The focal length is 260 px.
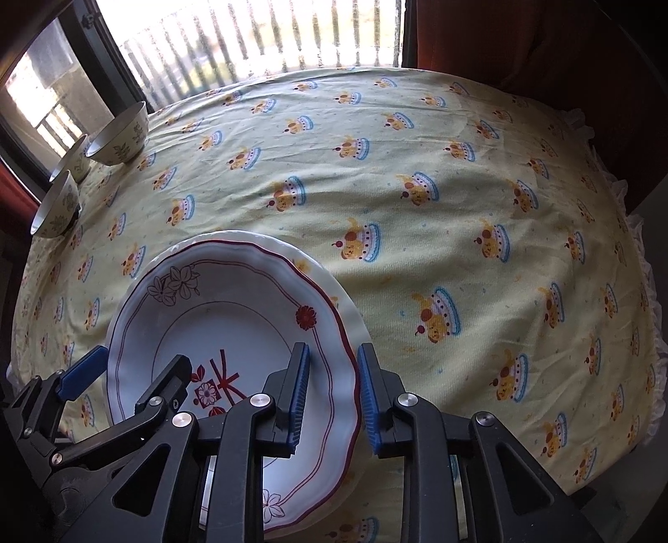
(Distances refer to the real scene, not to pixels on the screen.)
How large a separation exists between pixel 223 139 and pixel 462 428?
0.350 meters

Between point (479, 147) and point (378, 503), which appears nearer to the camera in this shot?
point (378, 503)

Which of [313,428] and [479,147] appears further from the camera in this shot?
[479,147]

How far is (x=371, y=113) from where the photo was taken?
256 mm

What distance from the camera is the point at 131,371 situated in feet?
0.422

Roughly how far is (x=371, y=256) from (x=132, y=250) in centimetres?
25.0

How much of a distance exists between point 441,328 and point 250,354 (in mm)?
127

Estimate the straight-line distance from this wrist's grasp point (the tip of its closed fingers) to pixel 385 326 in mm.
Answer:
57

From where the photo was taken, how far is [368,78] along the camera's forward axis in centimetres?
29.3

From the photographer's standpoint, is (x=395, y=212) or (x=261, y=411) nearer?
(x=261, y=411)

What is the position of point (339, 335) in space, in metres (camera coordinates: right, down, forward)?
(0.003, 0.021, 0.111)

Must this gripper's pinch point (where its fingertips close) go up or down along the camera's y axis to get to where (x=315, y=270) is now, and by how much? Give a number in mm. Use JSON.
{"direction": "up", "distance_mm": 44}

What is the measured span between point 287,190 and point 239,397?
17.5 cm

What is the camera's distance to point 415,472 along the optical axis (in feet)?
0.165

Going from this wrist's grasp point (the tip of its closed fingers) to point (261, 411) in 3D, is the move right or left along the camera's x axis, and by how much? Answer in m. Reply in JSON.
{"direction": "left", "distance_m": 0.023}

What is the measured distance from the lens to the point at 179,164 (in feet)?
0.846

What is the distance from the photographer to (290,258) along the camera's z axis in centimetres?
12.4

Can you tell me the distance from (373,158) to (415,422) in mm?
231

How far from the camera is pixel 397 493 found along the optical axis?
0.130m

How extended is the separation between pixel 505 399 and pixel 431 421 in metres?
0.130

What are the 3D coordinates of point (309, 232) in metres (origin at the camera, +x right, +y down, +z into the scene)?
(-0.018, -0.042, 0.201)

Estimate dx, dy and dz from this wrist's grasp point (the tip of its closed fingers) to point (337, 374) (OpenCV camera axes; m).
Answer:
(0.001, 0.003, -0.018)

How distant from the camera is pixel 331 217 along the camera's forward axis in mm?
205

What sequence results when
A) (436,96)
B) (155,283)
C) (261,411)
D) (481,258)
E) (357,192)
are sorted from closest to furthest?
(261,411)
(155,283)
(481,258)
(357,192)
(436,96)

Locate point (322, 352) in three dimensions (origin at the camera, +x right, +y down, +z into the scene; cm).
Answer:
(-0.4, 3.1, 11.6)

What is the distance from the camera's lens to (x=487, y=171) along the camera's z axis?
0.207 meters

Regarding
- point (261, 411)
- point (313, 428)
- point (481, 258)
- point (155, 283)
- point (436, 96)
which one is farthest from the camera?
point (436, 96)
